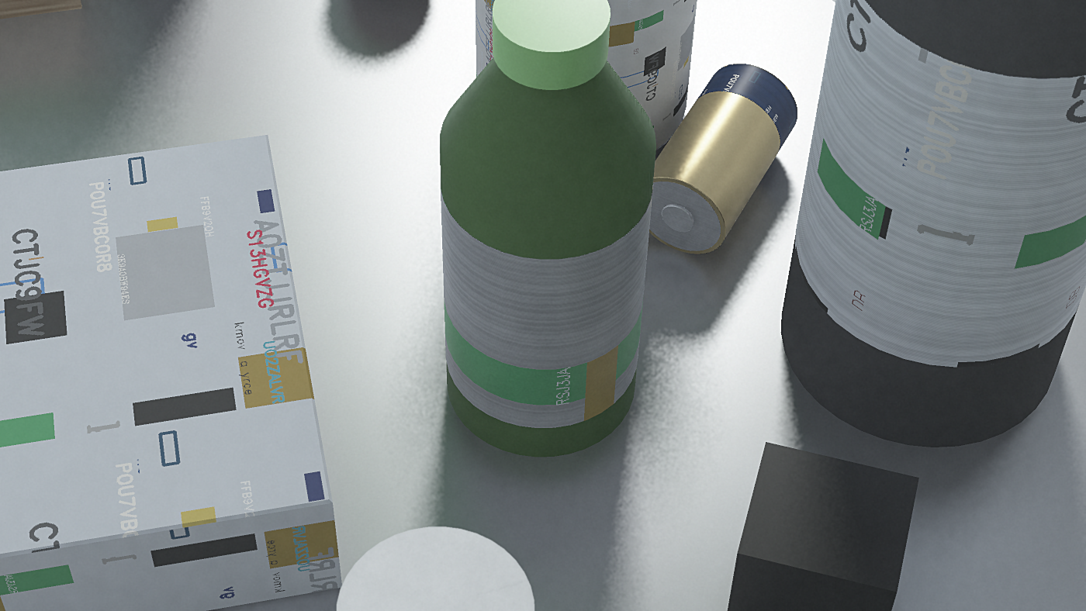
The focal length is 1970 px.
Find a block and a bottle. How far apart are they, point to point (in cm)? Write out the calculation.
Block: at (821, 535), depth ≈ 53.1 cm
Bottle: at (545, 233), depth ≈ 52.1 cm
Gap across the image ≈ 11.0 cm
Depth gap = 53.1 - 52.1 = 1.0 cm
Distance = sqrt(gap across the image^2 + depth gap^2) = sqrt(11.0^2 + 1.0^2) = 11.0 cm
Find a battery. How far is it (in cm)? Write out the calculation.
Pixel: (719, 157)
Edge pixels: (663, 242), (769, 72)
Span in pixels = sqrt((769 - 663)^2 + (242 - 72)^2) = 200 px
Actual span ≈ 6.8 cm
Distance = focal length * actual span / span in pixels = 1970 * 6.8 / 200 = 67.0 cm
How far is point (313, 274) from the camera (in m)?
0.645
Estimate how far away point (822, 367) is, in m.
0.603
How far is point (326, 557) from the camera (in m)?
0.554
